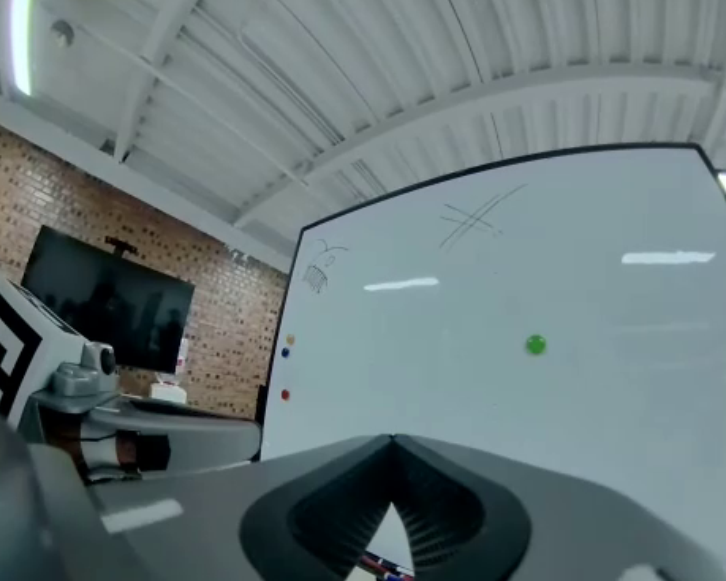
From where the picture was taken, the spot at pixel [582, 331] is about 27 centimeters away.
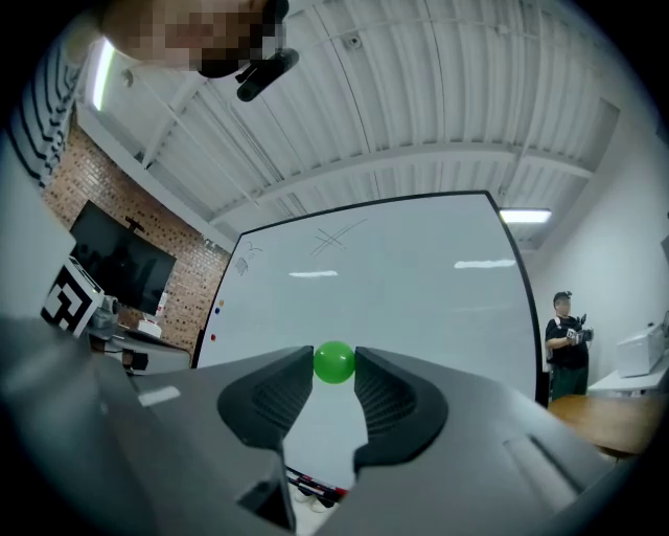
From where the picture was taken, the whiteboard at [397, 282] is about 39 centimeters away.
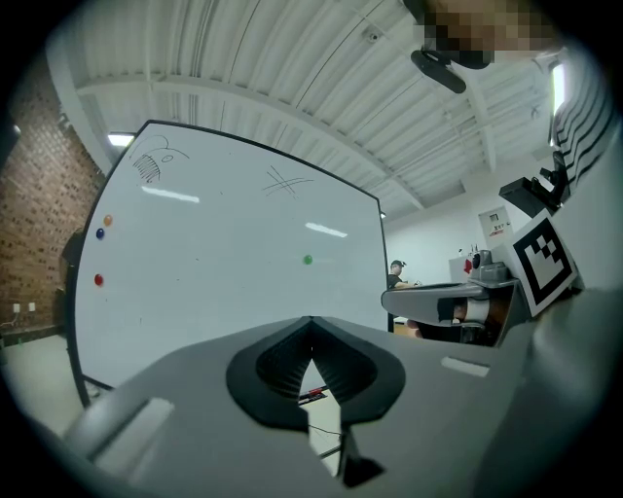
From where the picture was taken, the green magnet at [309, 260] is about 49 centimeters away.
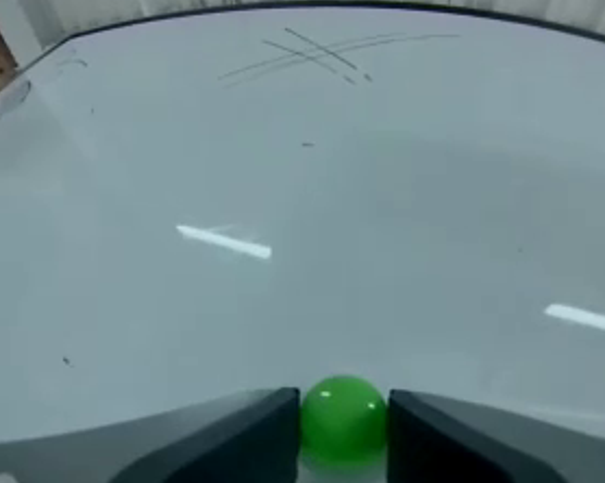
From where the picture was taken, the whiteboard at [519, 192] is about 15 centimeters away.
